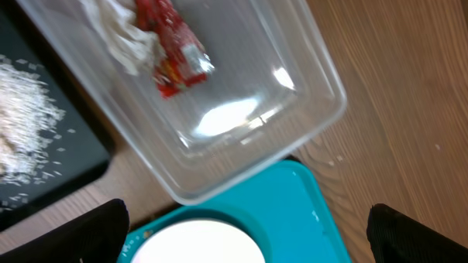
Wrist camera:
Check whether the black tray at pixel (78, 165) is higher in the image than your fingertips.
Yes.

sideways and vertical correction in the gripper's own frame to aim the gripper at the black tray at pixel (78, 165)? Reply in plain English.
Move 21 centimetres left and 11 centimetres down.

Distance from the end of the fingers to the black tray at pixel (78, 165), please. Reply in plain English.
Something like 30 centimetres.

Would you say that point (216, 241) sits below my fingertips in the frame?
Yes.

